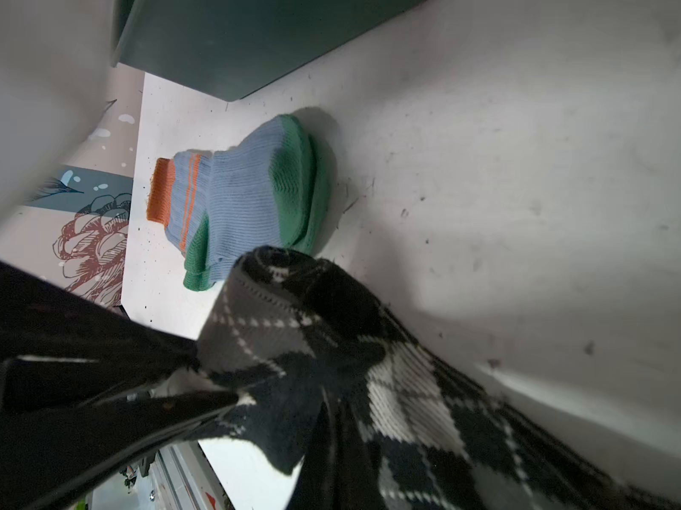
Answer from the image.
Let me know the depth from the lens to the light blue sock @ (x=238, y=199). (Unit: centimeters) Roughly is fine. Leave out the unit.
21

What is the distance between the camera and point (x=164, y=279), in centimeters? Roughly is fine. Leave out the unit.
36

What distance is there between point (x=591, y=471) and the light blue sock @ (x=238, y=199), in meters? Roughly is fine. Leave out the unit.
0.21

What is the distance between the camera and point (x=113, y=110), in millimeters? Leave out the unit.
579

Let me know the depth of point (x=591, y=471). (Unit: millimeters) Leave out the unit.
75

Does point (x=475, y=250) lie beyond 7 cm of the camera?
Yes

